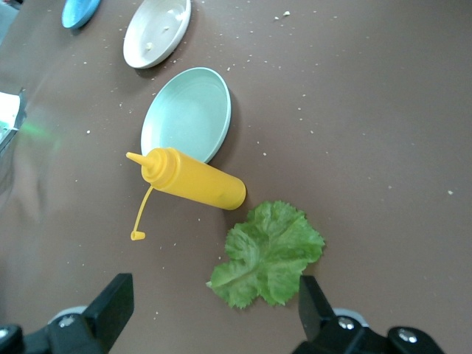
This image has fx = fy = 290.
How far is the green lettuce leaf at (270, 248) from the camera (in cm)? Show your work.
True span ≈ 14.8 cm
Opposite edges: (233, 306), (296, 209)
Span in the image = √((296 − 233)² + (306 − 209)²) = 116 px
Distance = focal length × true span ÷ span in the image = 290 × 14.8 ÷ 116 = 37.0 cm
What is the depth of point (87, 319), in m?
0.112
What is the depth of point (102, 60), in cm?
75.3
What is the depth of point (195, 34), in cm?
55.5
